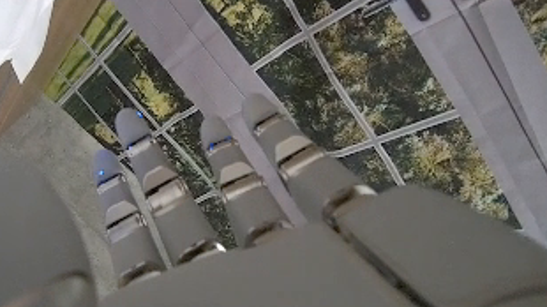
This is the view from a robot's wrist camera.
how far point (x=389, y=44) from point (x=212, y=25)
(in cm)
Roughly 27.1 cm.
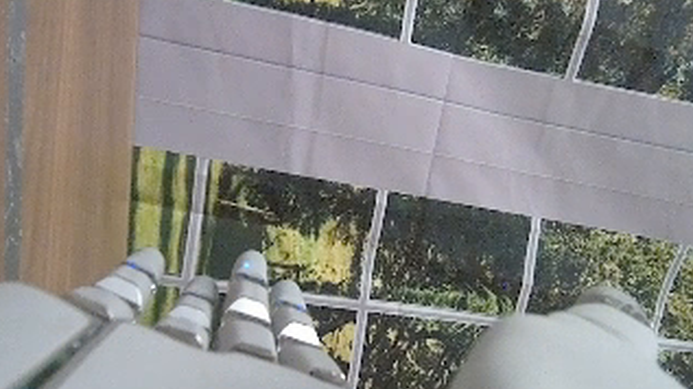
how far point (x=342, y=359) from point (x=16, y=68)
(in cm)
Roughly 41.9 cm.
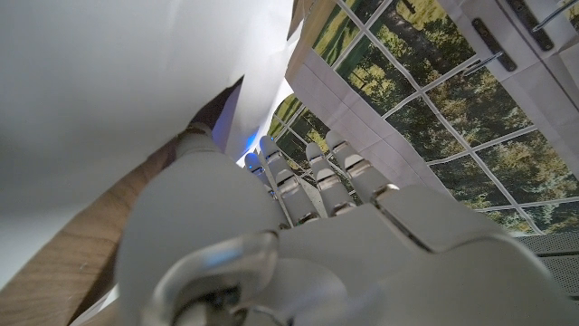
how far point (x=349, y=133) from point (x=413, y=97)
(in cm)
Roughly 21.0 cm.
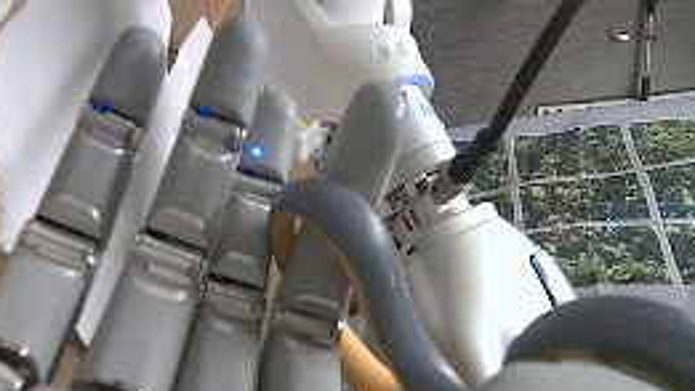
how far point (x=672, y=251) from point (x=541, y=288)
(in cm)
Roughly 70.8 cm.
